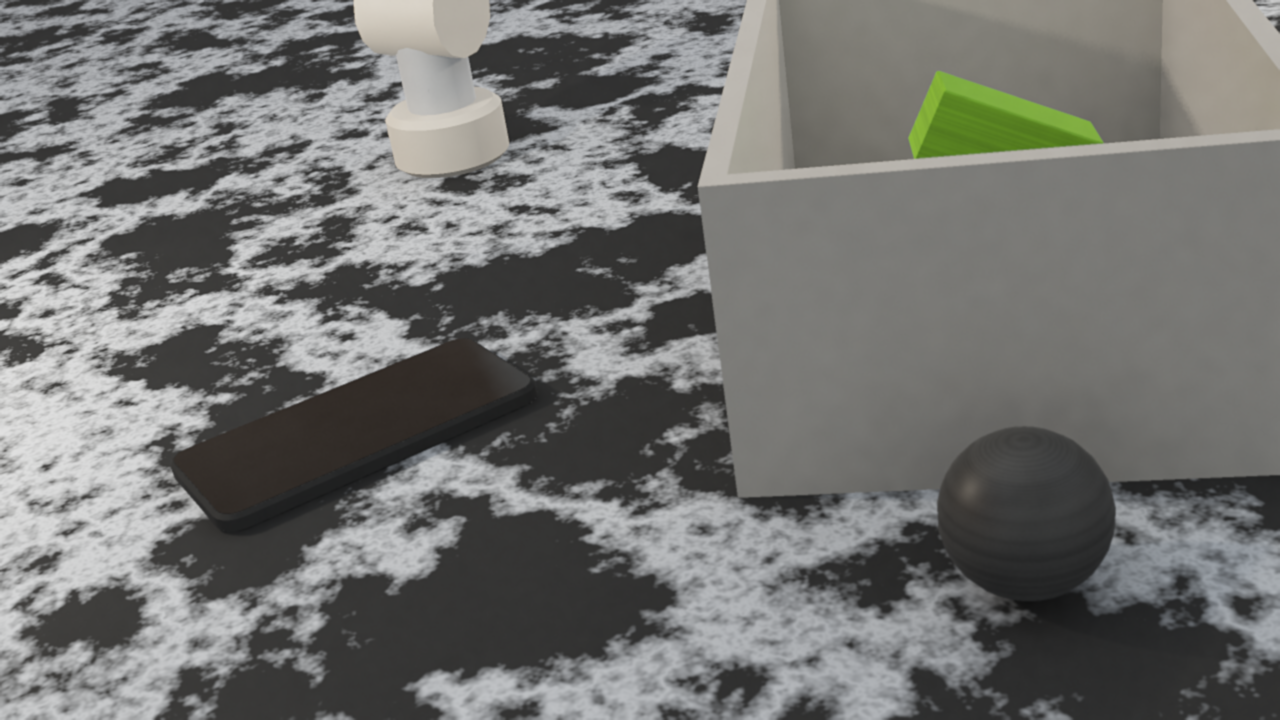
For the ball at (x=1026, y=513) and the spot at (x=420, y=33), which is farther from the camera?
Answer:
The spot at (x=420, y=33).
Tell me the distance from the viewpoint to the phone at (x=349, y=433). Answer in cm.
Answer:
60.6 centimeters.
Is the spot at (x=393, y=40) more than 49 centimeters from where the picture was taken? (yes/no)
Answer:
Yes.
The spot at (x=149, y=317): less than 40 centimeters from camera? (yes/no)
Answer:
No.
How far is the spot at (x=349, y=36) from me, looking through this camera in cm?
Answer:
121.2 centimeters.
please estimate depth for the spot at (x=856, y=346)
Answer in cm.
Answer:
50.5 centimeters.
